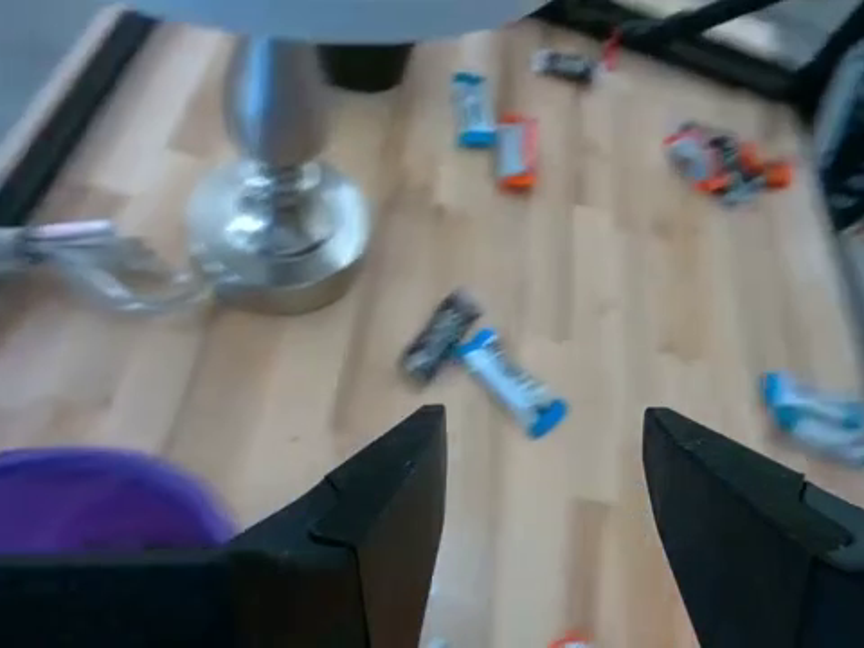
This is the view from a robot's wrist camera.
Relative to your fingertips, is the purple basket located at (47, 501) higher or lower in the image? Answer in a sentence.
The purple basket located at (47, 501) is lower in the image.
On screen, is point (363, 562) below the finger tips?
Yes.
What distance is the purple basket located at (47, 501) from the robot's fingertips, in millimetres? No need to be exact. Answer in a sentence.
Right now, the purple basket is 272 millimetres from the gripper tips.
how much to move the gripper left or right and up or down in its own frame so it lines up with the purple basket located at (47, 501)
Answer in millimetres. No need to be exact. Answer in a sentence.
In the gripper frame, pointing the fingers straight at the purple basket located at (47, 501) calls for a shift of 216 millimetres left and 109 millimetres down.
